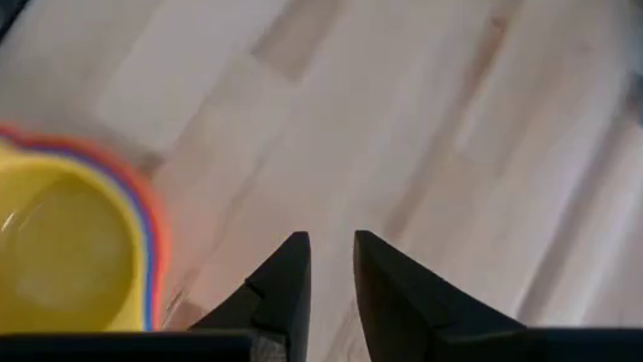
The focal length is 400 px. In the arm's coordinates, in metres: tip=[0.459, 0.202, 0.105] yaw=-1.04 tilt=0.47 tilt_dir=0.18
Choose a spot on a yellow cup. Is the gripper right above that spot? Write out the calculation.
Yellow cup: at (38, 245)
Where the gripper would land: (280, 229)
Offset right in the picture ≈ -0.114 m
Offset up in the picture ≈ -0.006 m
Picture right, in the arm's axes = (cos(yaw), sin(yaw)) = (cos(-1.04), sin(-1.04)) = (0.506, -0.862)
Picture up, in the arm's axes = (-sin(yaw), cos(yaw)) = (0.862, 0.506)
Move = offset right * picture right + offset up * picture up = -0.114 * (0.506, -0.862) + (-0.006) * (0.862, 0.506) = (-0.063, 0.095) m
Target = tip + move = (0.459, 0.202) + (-0.063, 0.095) = (0.396, 0.297) m
Distance to move = sqrt((-0.063)^2 + 0.095^2) = 0.114 m
Lined up (within 0.02 m)? 0.114 >= 0.02, so no
